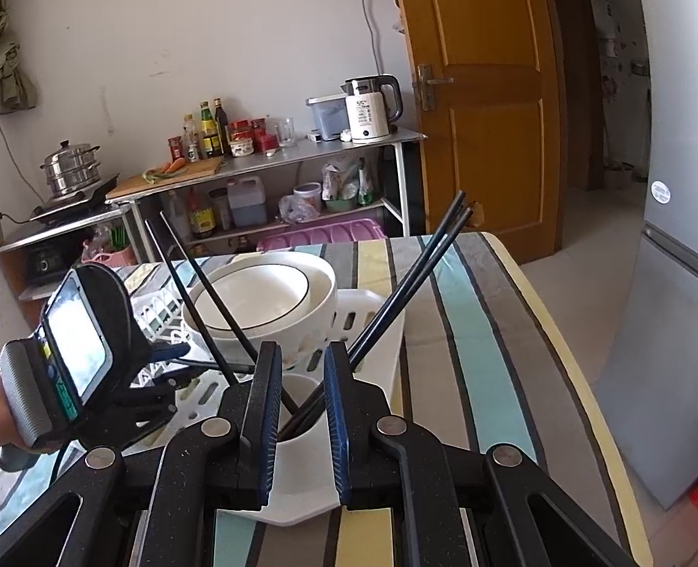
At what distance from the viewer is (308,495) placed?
23.4 cm

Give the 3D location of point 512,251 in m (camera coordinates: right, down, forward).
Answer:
(0.833, -0.151, 1.778)

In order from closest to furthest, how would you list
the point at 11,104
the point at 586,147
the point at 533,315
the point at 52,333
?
the point at 52,333 < the point at 533,315 < the point at 11,104 < the point at 586,147

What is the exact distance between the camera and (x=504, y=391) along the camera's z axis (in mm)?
313

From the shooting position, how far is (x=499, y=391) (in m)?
0.313

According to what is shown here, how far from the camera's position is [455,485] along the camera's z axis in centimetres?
7.0

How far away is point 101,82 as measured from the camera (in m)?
1.293

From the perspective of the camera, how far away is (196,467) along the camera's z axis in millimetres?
63

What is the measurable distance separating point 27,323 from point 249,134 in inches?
54.38

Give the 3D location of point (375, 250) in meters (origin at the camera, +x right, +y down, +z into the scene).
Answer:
(0.040, -0.050, 0.580)

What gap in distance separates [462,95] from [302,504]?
5.004ft

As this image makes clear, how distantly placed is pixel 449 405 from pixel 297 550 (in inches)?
6.80

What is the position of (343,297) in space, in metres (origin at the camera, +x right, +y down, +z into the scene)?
(-0.007, 0.017, 0.459)

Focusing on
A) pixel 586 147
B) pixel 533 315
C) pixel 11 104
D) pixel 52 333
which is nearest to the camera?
pixel 52 333

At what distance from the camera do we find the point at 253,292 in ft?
1.311

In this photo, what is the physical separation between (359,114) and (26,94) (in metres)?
1.618

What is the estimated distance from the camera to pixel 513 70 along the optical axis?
52.66 inches

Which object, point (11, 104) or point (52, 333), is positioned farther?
point (11, 104)

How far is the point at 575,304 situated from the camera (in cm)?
149.3

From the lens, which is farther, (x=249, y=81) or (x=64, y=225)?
(x=249, y=81)

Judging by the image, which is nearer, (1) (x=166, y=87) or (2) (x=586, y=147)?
(1) (x=166, y=87)

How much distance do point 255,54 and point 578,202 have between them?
2.472 metres

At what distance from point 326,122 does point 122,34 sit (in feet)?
3.505
